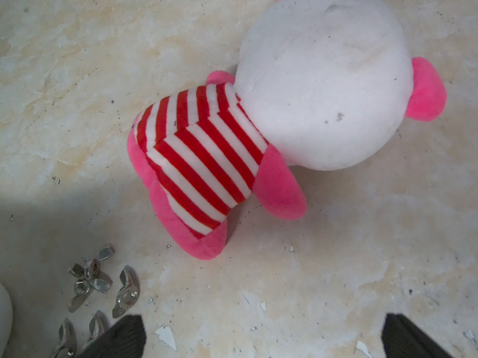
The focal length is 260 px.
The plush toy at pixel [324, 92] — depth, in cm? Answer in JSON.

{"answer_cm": 13.4}

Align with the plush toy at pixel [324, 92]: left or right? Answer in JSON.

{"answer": "right"}

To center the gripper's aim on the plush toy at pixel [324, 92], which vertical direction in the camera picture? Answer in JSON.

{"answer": "up"}

